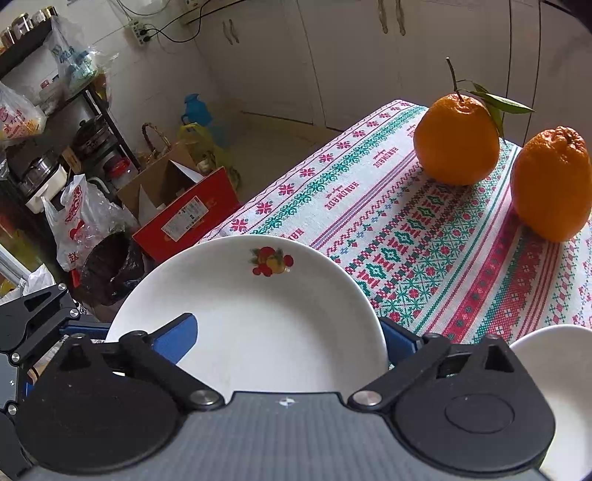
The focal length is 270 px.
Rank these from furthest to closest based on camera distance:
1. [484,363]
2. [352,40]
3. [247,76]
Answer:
[247,76], [352,40], [484,363]

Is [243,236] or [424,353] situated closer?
[424,353]

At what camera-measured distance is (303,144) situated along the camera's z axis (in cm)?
131.5

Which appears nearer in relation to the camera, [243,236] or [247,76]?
[243,236]

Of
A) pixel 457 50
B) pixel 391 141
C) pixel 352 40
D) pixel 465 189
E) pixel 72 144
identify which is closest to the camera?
pixel 465 189

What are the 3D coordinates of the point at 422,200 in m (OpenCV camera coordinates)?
(0.114, -0.045, 0.208)

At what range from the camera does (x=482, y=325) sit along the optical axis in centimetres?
13.9

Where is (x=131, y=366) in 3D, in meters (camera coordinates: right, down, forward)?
(-0.052, 0.038, 0.076)

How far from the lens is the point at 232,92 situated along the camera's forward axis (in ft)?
4.67

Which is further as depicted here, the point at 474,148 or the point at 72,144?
the point at 72,144

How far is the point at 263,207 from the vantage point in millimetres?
248

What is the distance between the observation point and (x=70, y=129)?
101.2 cm

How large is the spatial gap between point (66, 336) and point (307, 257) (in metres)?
0.18

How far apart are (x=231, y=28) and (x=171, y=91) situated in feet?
1.74

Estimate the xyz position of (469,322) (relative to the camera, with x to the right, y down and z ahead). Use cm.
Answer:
(11.6, 4.3, 14.3)

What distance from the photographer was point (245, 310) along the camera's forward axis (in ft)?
0.55

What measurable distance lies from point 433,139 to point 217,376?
231 mm

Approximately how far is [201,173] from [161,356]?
113.1 centimetres

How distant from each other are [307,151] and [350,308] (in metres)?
1.25

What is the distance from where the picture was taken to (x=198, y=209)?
0.72m

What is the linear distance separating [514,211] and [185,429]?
0.871 ft

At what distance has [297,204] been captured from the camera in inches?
9.29

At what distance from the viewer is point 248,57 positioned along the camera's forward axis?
111.1 centimetres
